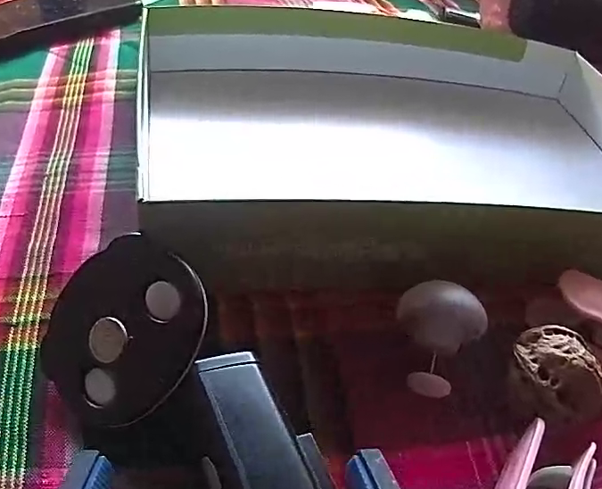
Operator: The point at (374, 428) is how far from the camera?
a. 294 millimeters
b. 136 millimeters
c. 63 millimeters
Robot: b.
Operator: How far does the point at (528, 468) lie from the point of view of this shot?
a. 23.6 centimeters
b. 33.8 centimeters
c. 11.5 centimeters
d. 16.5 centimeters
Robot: c.
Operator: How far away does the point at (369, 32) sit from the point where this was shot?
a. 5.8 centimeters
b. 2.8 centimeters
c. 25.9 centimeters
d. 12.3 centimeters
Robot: c.
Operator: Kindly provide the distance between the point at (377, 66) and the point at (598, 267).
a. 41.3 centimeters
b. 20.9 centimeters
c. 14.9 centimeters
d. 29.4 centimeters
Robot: c.
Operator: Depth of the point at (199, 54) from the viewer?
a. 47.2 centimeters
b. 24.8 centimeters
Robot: b.
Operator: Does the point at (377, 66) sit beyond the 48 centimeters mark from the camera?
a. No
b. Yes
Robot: a.
